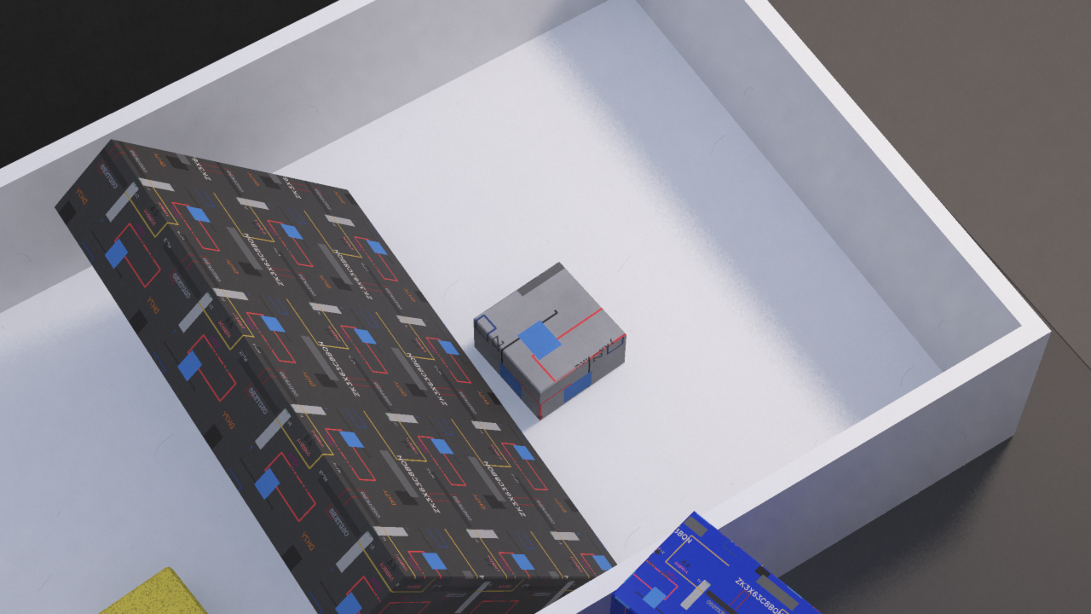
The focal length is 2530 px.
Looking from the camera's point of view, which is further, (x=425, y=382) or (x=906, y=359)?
(x=906, y=359)

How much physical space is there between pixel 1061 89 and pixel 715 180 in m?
1.201

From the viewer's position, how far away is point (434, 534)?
49.68 inches

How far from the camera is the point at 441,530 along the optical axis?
50.01 inches

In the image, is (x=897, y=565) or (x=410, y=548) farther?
(x=897, y=565)

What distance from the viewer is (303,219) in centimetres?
143.4

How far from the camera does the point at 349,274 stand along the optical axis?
1422 millimetres

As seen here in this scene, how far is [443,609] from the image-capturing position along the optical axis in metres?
1.266

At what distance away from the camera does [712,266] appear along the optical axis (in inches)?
60.00

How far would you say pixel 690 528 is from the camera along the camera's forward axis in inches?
47.30

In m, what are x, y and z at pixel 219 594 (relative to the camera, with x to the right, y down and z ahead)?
(-0.182, 0.161, 1.412)

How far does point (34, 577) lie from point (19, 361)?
141 millimetres

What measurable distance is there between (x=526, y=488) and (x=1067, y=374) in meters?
0.343

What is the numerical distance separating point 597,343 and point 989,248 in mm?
1185

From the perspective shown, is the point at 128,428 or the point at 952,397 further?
the point at 128,428

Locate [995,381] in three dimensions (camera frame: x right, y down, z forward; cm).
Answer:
(24.5, 4.1, 137.8)

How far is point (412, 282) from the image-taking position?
1475mm
